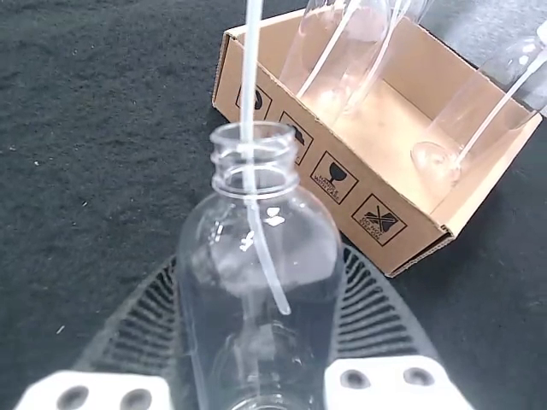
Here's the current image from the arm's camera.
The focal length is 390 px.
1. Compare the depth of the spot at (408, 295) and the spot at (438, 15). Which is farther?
the spot at (438, 15)
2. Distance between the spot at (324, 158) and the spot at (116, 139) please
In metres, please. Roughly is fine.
0.11 meters
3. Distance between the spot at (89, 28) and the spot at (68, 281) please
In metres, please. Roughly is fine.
0.17 meters
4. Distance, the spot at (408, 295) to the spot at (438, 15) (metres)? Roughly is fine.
0.35 meters
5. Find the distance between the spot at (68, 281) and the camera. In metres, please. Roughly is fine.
0.16 meters
